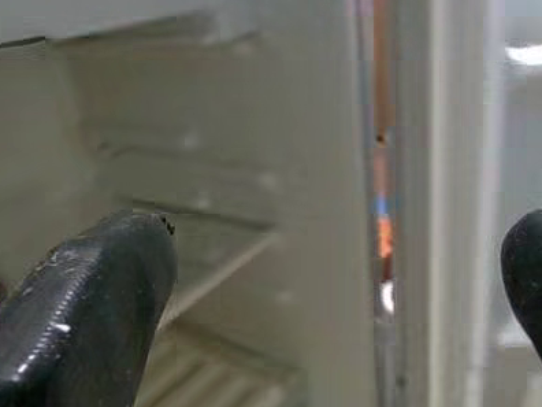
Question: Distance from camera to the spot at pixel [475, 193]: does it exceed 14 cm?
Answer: yes

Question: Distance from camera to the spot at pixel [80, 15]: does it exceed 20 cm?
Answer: yes

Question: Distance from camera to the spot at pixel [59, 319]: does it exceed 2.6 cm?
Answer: yes

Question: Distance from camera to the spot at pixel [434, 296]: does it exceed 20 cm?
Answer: yes

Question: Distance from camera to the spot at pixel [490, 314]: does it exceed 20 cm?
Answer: yes

